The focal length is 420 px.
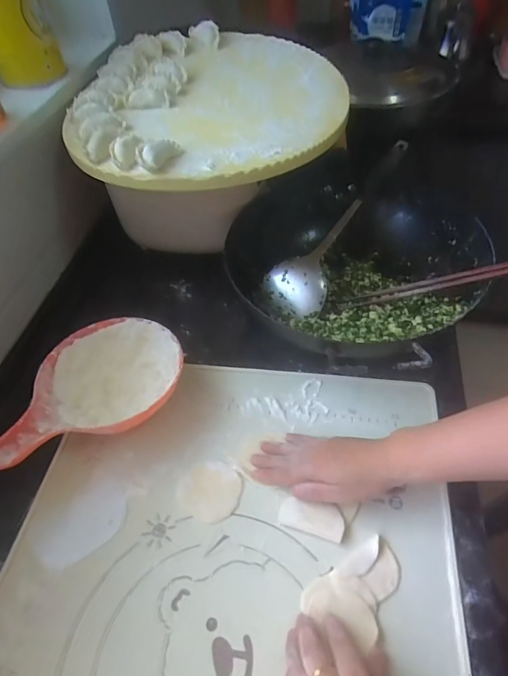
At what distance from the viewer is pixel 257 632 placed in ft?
1.240

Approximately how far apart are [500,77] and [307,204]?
2.484ft

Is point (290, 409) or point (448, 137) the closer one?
point (290, 409)

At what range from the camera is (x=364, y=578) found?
39.3cm

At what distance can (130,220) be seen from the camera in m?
0.678

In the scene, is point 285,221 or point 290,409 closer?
point 290,409

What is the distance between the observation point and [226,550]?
1.385ft

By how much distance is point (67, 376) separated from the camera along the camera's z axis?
514mm

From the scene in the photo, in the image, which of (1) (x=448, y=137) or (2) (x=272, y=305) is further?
(1) (x=448, y=137)

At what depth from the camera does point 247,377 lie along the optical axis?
54.7cm

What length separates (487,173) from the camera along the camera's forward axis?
0.965 m

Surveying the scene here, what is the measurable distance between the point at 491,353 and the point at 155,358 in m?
1.332

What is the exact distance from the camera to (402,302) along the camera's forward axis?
0.562m

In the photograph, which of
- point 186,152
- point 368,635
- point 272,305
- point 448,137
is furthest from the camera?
point 448,137

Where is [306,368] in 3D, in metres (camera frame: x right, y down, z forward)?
(0.068, 0.040, 0.551)

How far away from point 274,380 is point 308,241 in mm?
246

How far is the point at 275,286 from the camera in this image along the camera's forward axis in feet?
1.904

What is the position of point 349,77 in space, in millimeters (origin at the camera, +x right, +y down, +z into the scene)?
(184, -501, 816)

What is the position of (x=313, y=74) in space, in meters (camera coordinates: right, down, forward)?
(0.085, -0.375, 0.602)

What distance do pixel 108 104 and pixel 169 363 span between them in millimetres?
377

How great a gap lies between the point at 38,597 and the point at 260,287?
423 millimetres

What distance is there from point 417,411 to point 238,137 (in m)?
0.396

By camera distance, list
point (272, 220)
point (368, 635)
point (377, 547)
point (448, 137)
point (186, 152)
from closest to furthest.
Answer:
point (368, 635) → point (377, 547) → point (186, 152) → point (272, 220) → point (448, 137)
